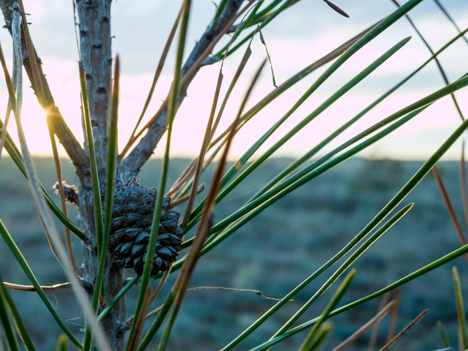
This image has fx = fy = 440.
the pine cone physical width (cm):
3.7
